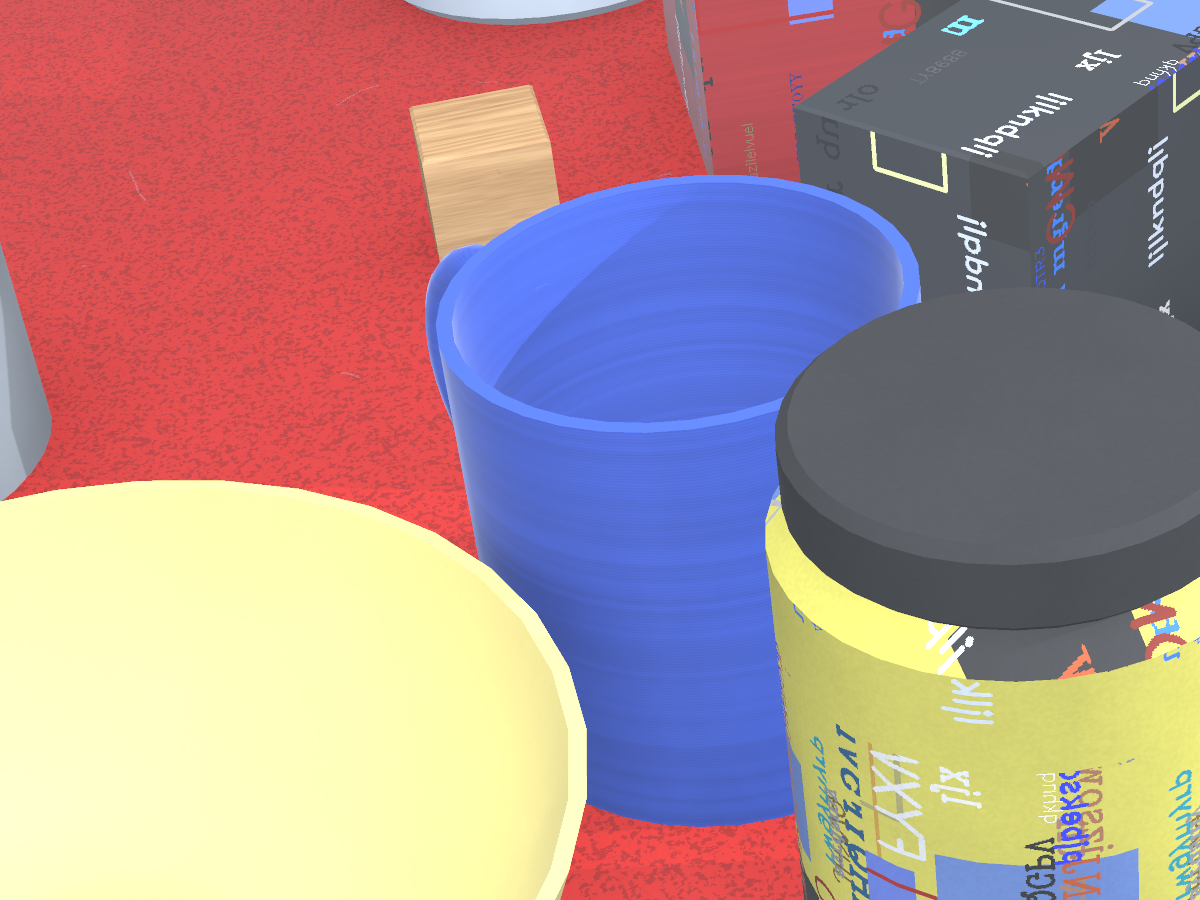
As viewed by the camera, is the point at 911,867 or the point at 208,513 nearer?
the point at 911,867

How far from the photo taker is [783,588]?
0.380m

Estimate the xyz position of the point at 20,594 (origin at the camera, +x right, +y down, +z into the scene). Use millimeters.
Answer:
(-115, 29, 513)

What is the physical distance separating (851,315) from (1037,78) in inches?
3.48

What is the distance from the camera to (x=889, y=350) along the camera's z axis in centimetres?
39.3

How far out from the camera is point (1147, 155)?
56.1 centimetres

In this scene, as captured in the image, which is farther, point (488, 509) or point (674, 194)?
point (674, 194)

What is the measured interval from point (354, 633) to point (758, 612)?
8.3 cm

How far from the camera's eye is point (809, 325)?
20.49 inches

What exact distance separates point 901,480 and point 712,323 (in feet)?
0.552

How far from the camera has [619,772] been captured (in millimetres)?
491

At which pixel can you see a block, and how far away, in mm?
(483, 165), 661 mm

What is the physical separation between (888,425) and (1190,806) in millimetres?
71

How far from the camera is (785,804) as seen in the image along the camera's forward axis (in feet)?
1.608

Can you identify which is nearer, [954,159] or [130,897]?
[130,897]

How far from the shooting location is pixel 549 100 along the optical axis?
0.752m

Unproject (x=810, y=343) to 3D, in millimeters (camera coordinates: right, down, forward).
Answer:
(43, -22, 523)

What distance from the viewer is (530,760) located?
1.484 ft
